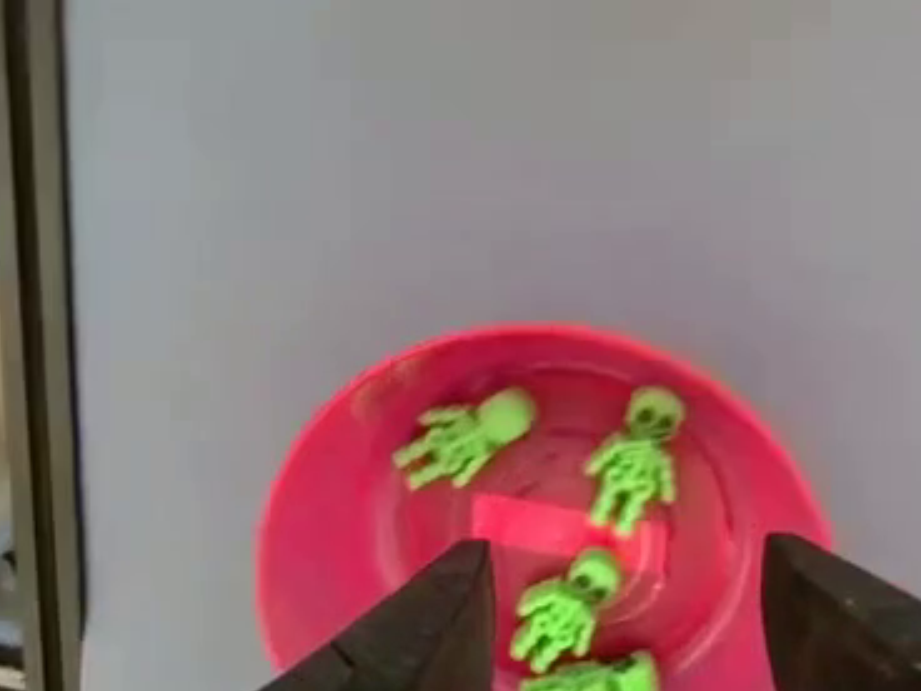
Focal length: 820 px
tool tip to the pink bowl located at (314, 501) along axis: 2.6 in
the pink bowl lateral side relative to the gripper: left
